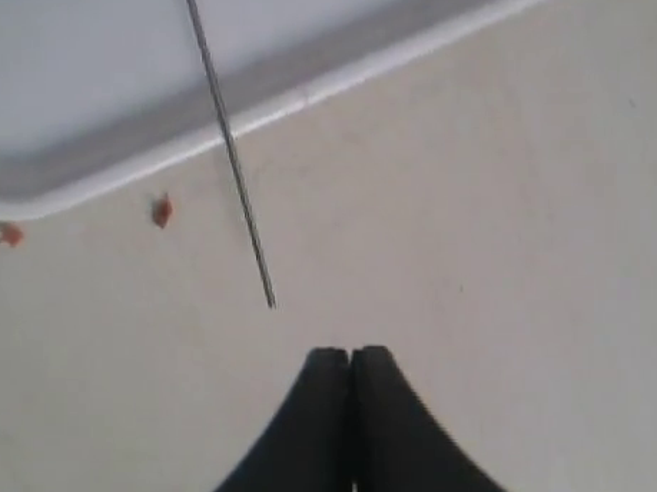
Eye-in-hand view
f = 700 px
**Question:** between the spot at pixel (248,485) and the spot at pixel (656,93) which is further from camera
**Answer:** The spot at pixel (656,93) is farther.

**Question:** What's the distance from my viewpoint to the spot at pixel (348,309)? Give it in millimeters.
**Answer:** Somewhere near 244 millimeters.

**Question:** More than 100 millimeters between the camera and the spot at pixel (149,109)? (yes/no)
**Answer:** Yes.

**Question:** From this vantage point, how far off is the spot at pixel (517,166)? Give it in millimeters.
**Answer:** I'd estimate 243 millimeters.

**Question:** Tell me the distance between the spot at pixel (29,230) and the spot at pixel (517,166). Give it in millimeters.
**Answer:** I get 164 millimeters.

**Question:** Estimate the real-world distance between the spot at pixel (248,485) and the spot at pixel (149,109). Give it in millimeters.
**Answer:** I get 171 millimeters.

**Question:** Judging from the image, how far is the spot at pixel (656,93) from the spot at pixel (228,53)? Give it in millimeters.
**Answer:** approx 148 millimeters

